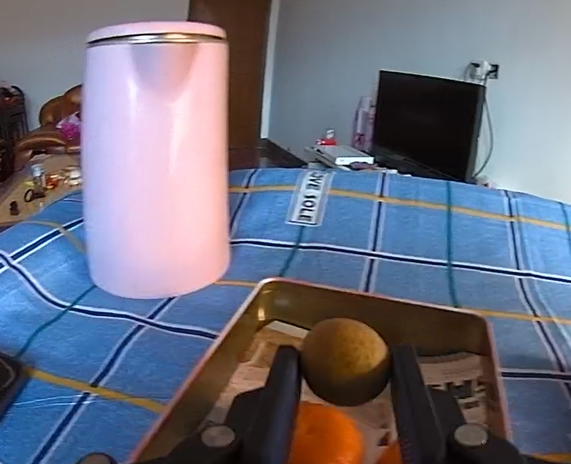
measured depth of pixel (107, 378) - 234 millimetres
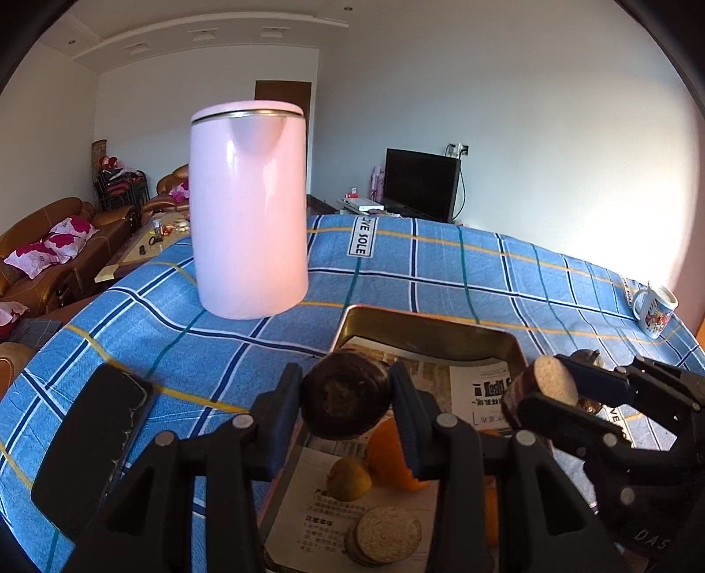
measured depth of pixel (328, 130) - 3238 millimetres
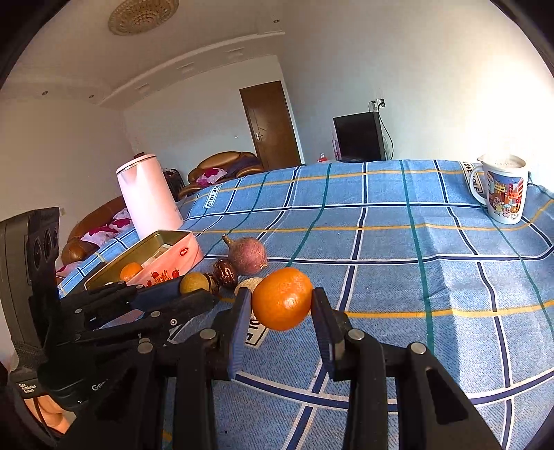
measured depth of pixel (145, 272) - 247 millimetres
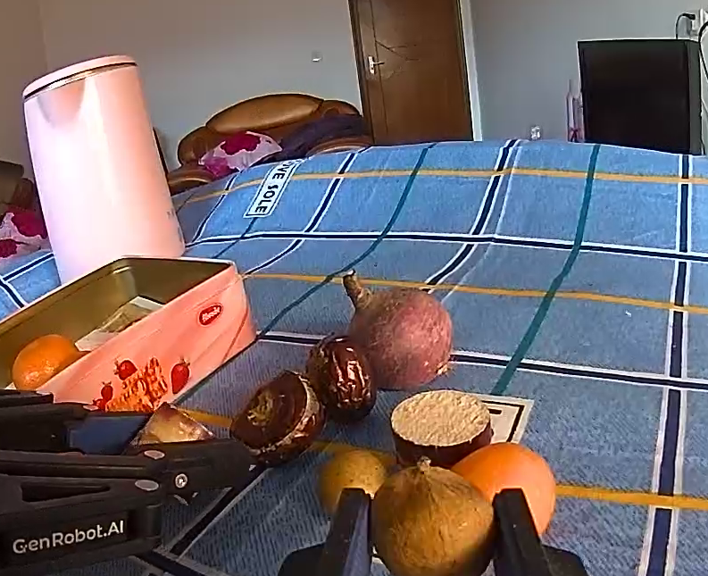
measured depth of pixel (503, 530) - 93 millimetres
